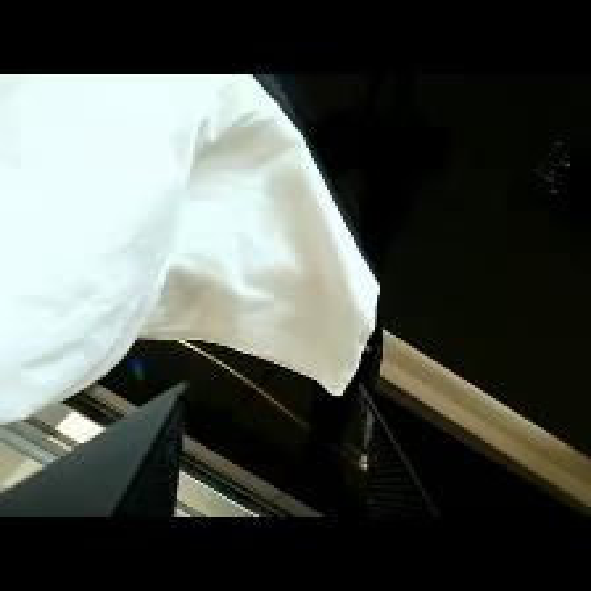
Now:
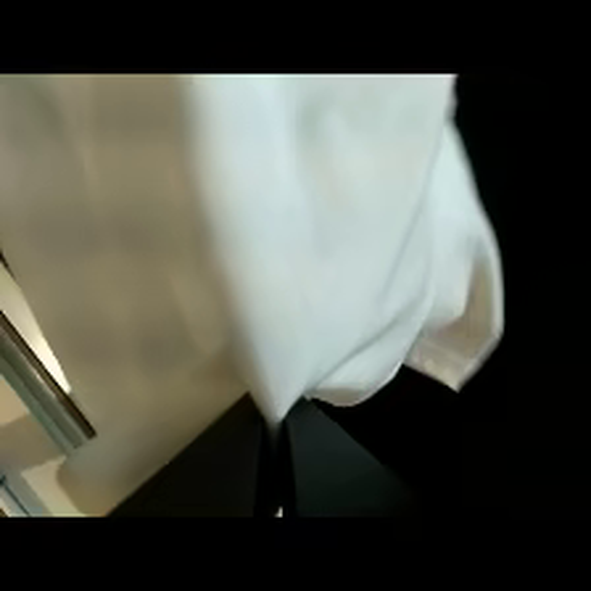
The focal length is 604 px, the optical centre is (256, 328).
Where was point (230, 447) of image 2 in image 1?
on the gripper
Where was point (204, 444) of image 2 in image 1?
on the gripper
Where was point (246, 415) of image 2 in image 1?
on the gripper
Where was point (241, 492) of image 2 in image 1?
on the gripper
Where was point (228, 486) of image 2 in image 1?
on the gripper
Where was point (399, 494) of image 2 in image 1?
on the gripper
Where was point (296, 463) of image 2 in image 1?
on the gripper
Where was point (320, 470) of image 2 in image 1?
on the gripper
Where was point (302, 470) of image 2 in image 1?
on the gripper
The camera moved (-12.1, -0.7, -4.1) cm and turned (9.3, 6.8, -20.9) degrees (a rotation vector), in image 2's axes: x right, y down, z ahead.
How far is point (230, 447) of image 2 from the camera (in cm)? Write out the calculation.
In image 1: it moves with the camera, so can't triangulate
Depth by eye ~ 12.6 cm
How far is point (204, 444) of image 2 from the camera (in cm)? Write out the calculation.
In image 1: it moves with the camera, so can't triangulate
Depth by eye ~ 12.8 cm
